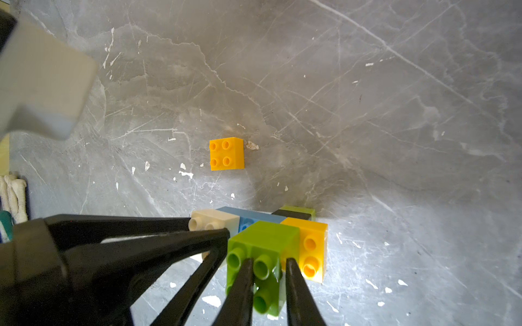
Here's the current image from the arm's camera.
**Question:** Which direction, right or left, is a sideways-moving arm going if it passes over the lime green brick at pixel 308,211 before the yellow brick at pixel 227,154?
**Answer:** left

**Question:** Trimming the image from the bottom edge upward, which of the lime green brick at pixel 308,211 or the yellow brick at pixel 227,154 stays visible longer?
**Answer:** the yellow brick

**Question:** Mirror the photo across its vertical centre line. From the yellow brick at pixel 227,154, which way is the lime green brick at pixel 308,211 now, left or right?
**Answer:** left

